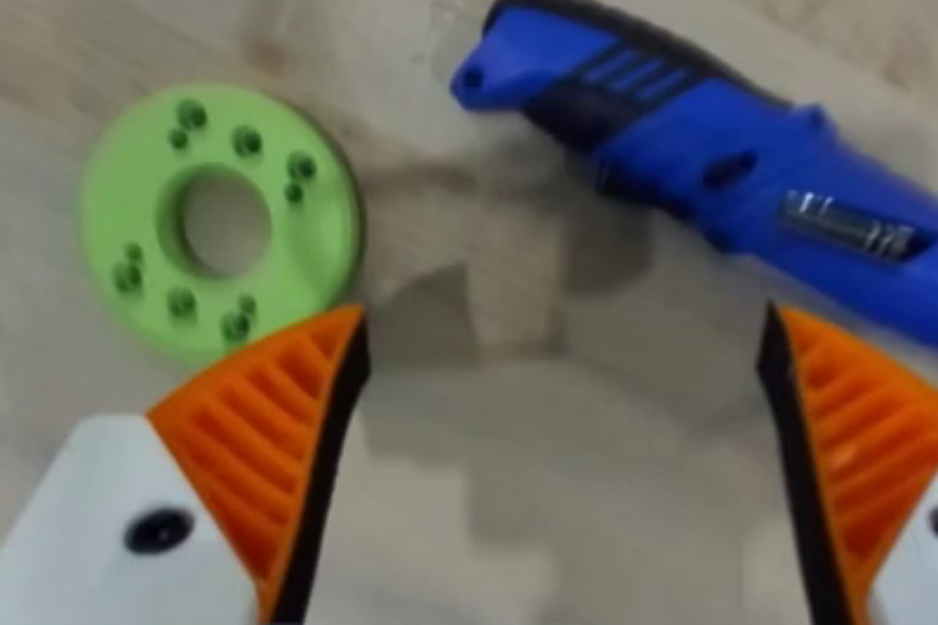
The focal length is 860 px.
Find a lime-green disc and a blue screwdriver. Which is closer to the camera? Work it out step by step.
Lime-green disc: pixel (222, 212), depth ≈ 28.6 cm
Blue screwdriver: pixel (746, 158), depth ≈ 25.5 cm
Compare the depths: 25.5 < 28.6
Closer: blue screwdriver
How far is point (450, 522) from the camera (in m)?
0.31
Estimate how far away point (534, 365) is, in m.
0.30
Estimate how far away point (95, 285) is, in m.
0.29
